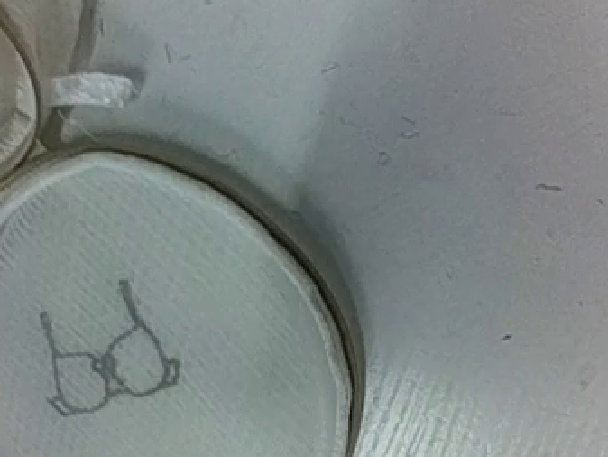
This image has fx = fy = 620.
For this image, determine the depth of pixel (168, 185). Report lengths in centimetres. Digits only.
19.1
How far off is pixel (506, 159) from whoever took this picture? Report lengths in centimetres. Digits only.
16.6
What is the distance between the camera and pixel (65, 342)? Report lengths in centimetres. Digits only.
20.4
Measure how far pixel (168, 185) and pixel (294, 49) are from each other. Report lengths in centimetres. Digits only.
5.7
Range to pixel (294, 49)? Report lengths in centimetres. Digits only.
17.9
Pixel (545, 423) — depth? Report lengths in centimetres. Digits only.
16.7
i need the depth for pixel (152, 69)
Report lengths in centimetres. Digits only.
19.1
